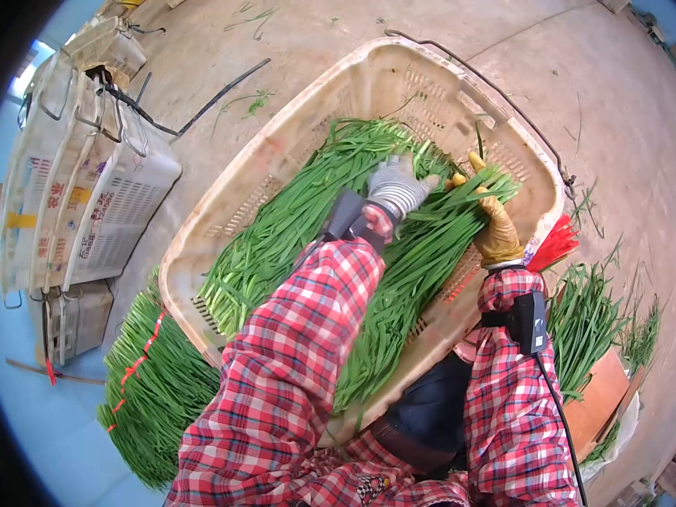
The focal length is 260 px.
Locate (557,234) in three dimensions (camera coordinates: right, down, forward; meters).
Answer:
(0.451, -0.043, 0.397)

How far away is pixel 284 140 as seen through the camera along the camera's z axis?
16.87 inches

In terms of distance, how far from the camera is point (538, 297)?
0.22 m

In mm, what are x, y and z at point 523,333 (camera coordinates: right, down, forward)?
(203, 90, 225)

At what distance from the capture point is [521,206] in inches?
17.48

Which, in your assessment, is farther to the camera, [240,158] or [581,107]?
[581,107]

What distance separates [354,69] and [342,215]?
291mm

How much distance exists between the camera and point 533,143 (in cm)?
32.0

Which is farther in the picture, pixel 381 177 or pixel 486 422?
pixel 381 177

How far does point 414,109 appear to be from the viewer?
51.9 cm

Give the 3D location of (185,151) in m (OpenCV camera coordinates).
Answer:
(-0.563, -0.365, 0.775)

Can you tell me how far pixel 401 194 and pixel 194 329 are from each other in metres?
0.41

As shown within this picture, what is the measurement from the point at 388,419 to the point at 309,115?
1.718 feet

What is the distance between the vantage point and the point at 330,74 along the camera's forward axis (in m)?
0.36

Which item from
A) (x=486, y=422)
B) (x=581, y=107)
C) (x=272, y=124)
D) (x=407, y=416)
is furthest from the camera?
(x=581, y=107)

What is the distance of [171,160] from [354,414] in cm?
87.1

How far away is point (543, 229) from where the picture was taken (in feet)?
1.05

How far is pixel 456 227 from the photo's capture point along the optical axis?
332mm

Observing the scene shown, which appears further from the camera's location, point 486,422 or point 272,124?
point 272,124

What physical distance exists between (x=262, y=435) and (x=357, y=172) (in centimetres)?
42.9

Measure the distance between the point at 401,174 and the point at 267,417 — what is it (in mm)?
360

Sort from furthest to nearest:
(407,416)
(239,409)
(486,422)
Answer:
(407,416)
(486,422)
(239,409)

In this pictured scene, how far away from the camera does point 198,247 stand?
45.6cm
